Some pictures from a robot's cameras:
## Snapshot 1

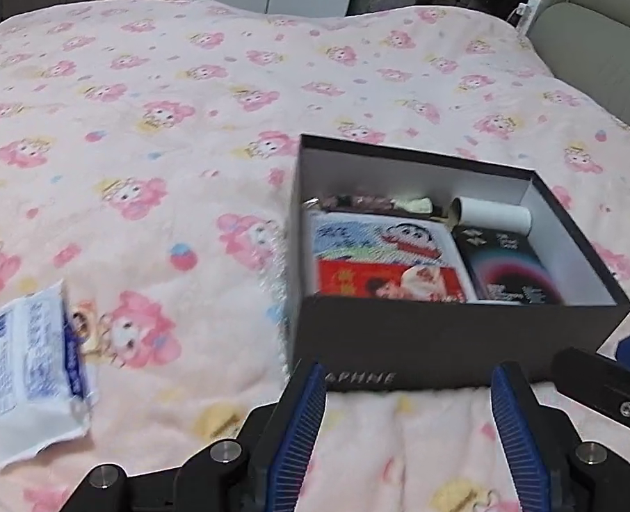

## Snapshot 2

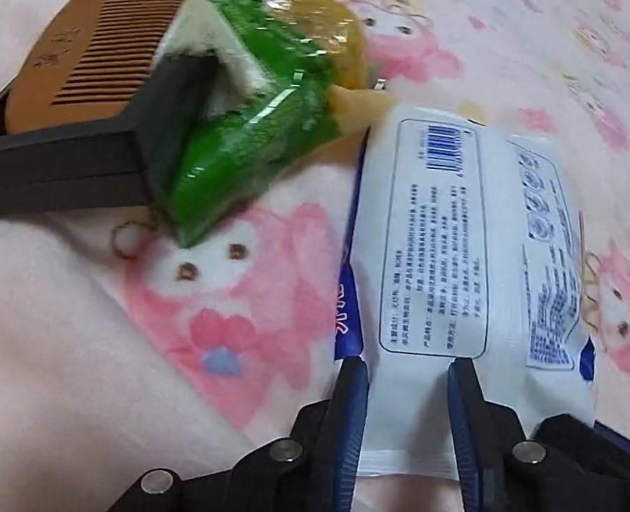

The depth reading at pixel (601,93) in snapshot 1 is 90 cm.
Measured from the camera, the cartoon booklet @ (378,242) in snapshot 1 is 43 cm away.
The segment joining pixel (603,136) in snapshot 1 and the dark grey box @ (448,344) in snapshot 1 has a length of 67 cm.
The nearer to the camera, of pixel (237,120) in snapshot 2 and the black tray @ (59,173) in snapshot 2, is the black tray @ (59,173) in snapshot 2.
